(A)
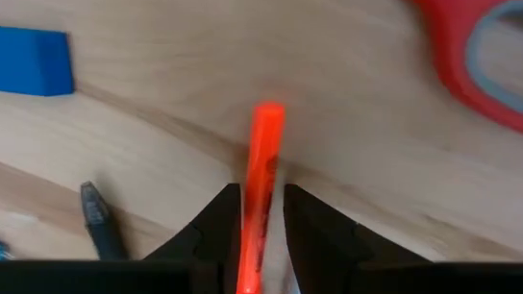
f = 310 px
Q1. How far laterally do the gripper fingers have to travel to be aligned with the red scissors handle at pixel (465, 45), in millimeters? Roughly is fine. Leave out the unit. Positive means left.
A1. -51

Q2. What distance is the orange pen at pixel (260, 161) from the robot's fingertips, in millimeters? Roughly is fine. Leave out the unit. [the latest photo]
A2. 14

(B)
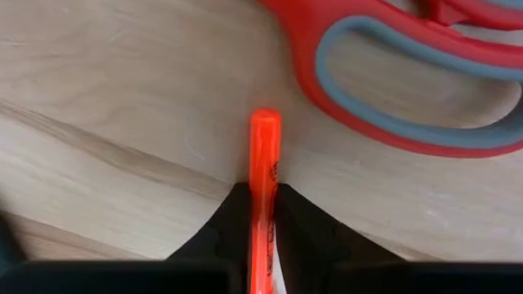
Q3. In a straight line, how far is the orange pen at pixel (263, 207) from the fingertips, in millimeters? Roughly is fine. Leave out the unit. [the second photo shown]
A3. 13

